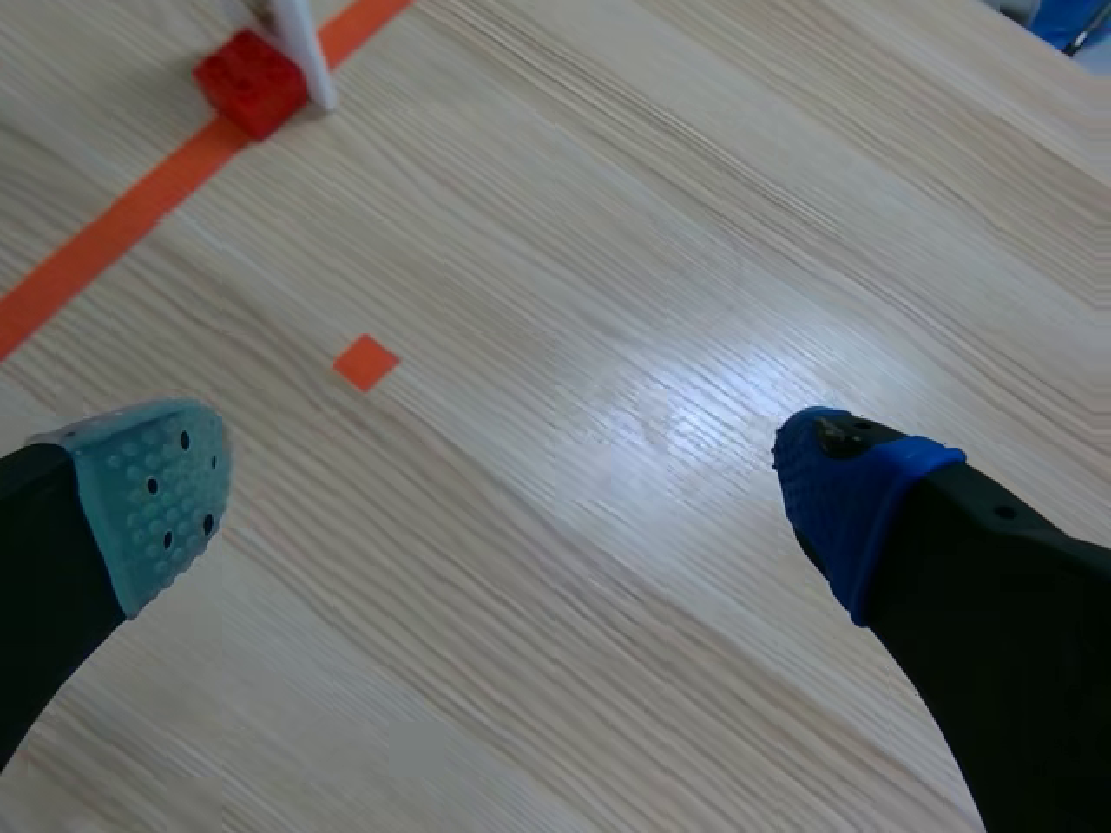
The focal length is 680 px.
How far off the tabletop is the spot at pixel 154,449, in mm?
173 millimetres

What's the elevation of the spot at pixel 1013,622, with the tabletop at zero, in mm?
206 millimetres

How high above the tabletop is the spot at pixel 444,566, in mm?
0 millimetres

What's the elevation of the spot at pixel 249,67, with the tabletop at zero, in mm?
20 millimetres

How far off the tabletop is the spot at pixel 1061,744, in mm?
208 millimetres

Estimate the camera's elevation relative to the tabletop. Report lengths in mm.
270 millimetres

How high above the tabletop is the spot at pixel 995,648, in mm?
202 millimetres

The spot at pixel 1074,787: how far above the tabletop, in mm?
209 millimetres

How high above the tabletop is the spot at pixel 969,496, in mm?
201 millimetres

